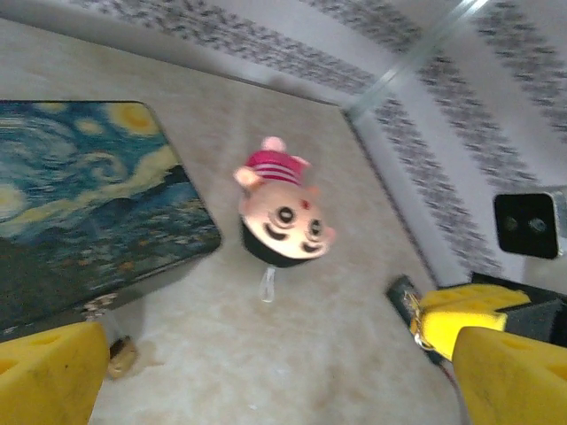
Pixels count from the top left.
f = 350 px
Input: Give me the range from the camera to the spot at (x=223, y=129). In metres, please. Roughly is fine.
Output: 0.56m
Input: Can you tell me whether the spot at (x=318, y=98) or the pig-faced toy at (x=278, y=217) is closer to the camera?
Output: the pig-faced toy at (x=278, y=217)
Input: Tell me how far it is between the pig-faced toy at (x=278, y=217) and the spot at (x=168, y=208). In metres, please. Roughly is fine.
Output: 0.14m
